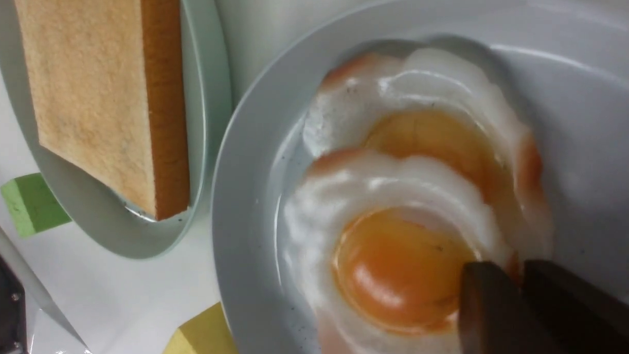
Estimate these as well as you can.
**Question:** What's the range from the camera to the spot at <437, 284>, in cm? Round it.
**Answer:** The camera is 12 centimeters from the spot at <437, 284>.

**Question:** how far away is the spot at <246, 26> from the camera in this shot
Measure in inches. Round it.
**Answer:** I'd estimate 7 inches.

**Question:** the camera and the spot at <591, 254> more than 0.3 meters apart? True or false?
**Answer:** False.

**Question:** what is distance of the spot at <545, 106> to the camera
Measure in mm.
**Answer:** I'd say 113 millimeters.

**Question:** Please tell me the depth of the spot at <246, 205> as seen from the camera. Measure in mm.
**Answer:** 185 millimeters or so.

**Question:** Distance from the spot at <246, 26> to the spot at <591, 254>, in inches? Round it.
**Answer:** It comes to 5 inches.

